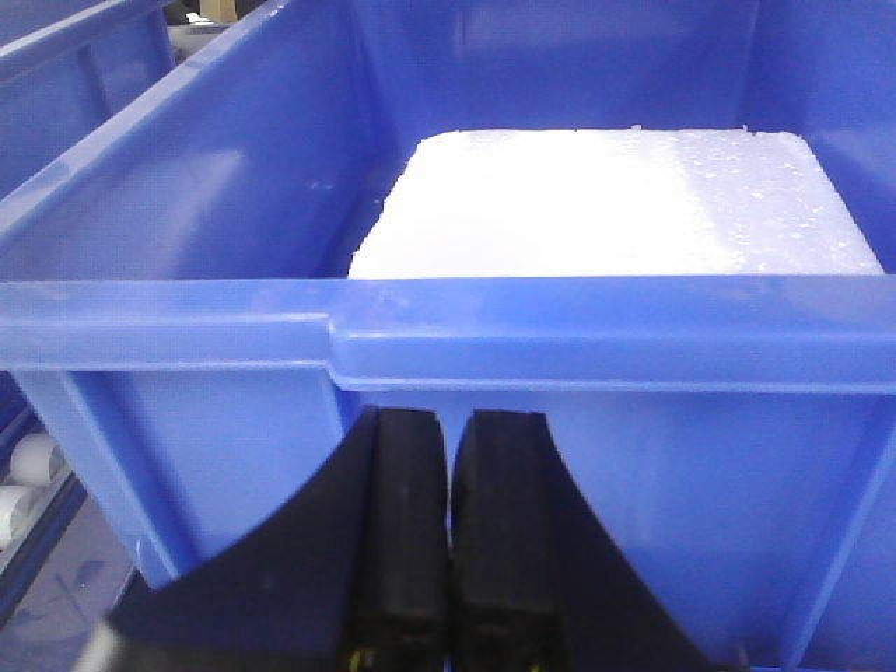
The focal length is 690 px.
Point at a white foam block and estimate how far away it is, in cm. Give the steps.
Position in the image: (616, 203)
Endpoints: (383, 204), (841, 200)
Apparent size = √((841 − 383)² + (204 − 200)²) = 458 px
Real size ≈ 24.5 cm
Depth = focal length × real size / apparent size = 690 × 24.5 / 458 = 36.9 cm
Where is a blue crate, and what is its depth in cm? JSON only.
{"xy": [560, 419], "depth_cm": 16.0}
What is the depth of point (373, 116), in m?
0.580
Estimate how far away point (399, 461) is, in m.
0.097
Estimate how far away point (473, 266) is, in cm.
33.1
